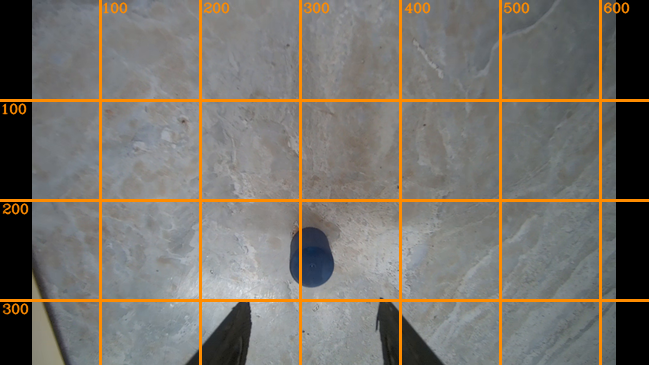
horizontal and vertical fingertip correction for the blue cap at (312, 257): 0.0 inches right / 0.4 inches up
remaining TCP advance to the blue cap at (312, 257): 0.9 inches
